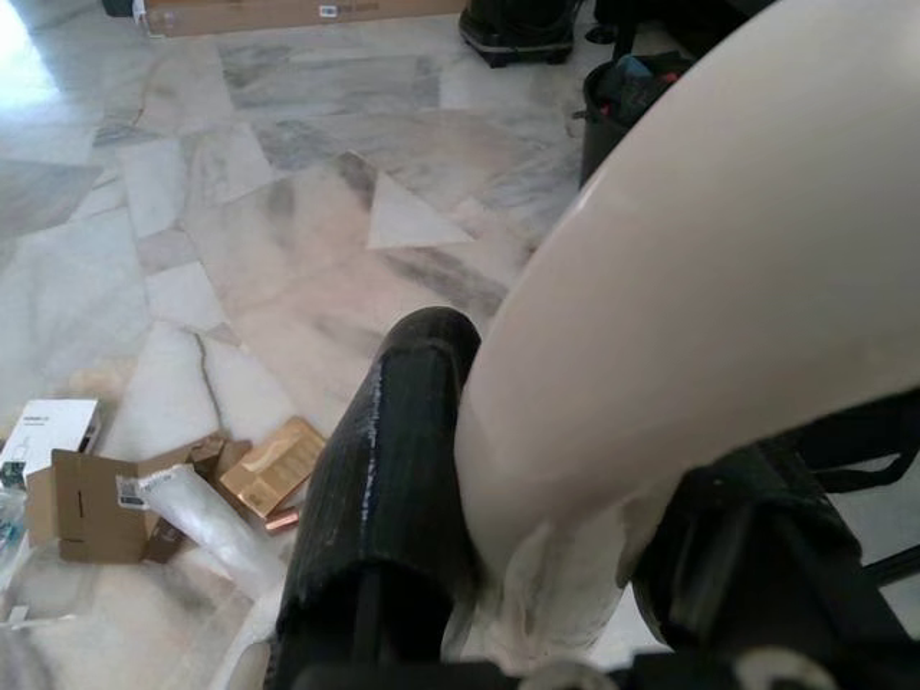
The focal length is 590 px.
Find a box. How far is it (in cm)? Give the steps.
Position in the image: (269, 473)
Edges: (240, 500), (314, 430)
Size in the image = √((314 - 240)² + (500 - 430)²) = 102 px
Physical size ≈ 13.7 cm
Distance = focal length × physical size / size in the image = 590 × 13.7 / 102 = 79.2 cm
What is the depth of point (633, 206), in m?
0.079
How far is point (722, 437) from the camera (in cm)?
8.4
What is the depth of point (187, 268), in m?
1.105
